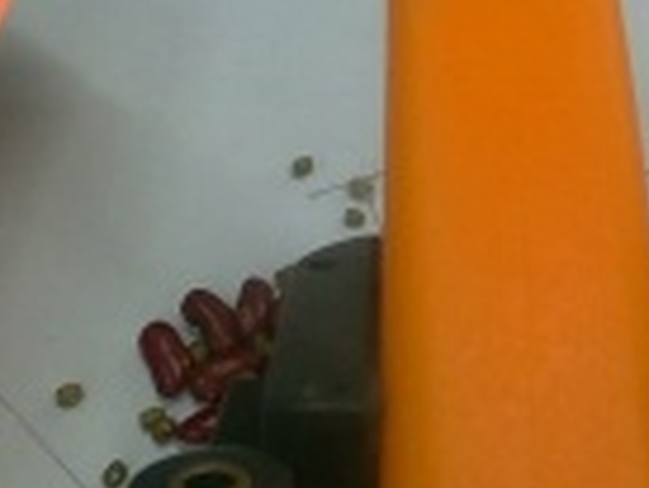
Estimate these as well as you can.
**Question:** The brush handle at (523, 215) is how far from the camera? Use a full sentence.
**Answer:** In camera coordinates, the brush handle at (523, 215) has a depth of 8.7 centimeters.

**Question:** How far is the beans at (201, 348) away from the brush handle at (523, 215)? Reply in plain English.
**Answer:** Straight-line distance, the beans at (201, 348) to the brush handle at (523, 215): 12.9 centimeters.

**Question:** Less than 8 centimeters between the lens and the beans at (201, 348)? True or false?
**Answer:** false

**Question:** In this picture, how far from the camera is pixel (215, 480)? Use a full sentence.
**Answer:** The camera is separated from pixel (215, 480) by 7.4 centimeters.

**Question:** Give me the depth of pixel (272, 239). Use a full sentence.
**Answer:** Looking through the camera, pixel (272, 239) is about 22.4 centimeters away.

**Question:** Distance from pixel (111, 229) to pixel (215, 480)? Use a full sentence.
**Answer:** The Euclidean distance from pixel (215, 480) to pixel (111, 229) measures 16.1 centimeters.

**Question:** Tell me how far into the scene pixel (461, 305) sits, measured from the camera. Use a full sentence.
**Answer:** From the viewpoint of this photo, pixel (461, 305) is 8.3 centimeters away.

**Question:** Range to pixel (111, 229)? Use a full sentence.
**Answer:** From where the picture was taken, pixel (111, 229) is about 23.0 centimeters away.

